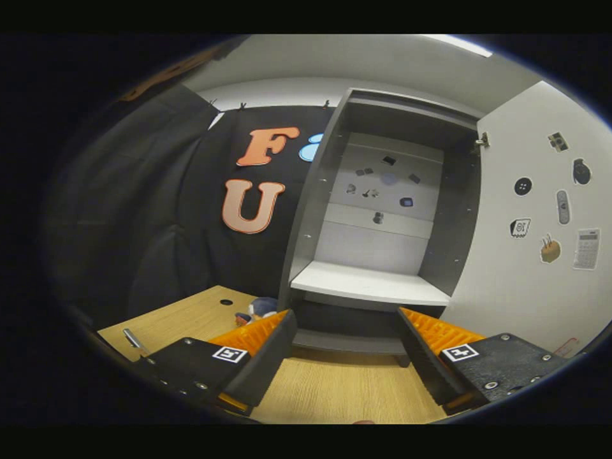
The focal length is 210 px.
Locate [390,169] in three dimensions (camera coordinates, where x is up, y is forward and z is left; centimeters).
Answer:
(24.8, 65.1, -29.3)

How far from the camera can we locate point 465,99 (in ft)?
3.889

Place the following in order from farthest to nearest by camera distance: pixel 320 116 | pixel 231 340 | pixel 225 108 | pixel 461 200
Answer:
pixel 225 108 > pixel 320 116 > pixel 461 200 > pixel 231 340

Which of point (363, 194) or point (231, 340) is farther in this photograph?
point (363, 194)

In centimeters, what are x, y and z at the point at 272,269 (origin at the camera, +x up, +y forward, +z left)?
(-22.1, 96.8, 16.8)

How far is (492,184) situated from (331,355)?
0.705m

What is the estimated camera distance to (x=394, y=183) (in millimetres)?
649

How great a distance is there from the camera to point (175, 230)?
1.002 meters

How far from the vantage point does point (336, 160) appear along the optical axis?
57.5cm

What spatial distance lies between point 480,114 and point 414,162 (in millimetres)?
1989

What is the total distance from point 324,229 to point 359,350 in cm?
45.5

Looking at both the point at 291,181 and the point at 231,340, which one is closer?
the point at 231,340

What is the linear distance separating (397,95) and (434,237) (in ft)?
1.726

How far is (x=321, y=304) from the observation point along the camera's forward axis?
733 mm

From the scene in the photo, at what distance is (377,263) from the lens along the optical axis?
2.199 ft

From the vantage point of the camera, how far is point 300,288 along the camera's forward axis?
43.5 cm

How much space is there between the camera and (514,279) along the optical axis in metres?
0.172

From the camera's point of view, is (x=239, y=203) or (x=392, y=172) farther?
(x=239, y=203)

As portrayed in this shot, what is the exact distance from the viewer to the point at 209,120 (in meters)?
0.991

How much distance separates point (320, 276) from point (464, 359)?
476 mm

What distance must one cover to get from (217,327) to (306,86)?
1.807 m

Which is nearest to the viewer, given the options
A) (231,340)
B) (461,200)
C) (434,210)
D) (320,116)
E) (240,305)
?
(231,340)

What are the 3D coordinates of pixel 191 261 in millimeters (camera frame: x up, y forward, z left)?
(-196, 1038, 673)
